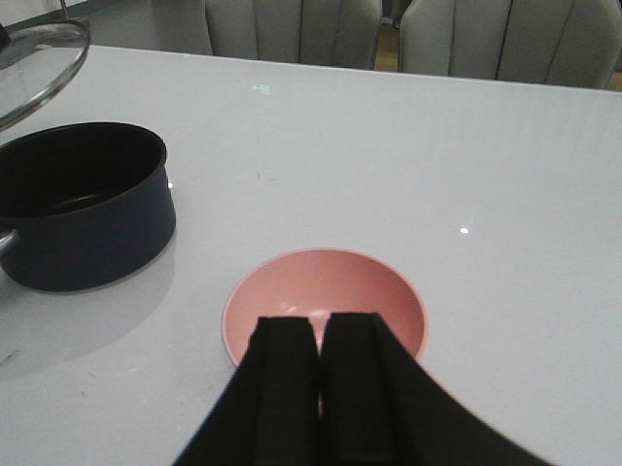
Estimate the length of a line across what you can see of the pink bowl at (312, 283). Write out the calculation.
True size ≈ 13.2 cm
Opposite edges: (225, 308), (421, 301)
Size in pixels = √((421 − 225)² + (308 − 301)²) = 196 px
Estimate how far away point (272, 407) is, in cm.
7.9
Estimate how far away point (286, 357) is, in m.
0.092
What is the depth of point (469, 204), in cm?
51.0
